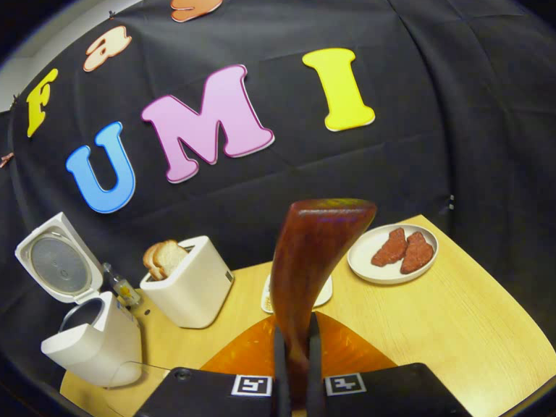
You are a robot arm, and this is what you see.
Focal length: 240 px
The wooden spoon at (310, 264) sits 3.2 inches from the camera.
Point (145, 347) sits 16.6 inches from the camera.
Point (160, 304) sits 17.1 inches from the camera.
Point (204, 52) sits 21.2 inches from the camera.
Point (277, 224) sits 28.8 inches from the camera.
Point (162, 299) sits 16.7 inches from the camera.
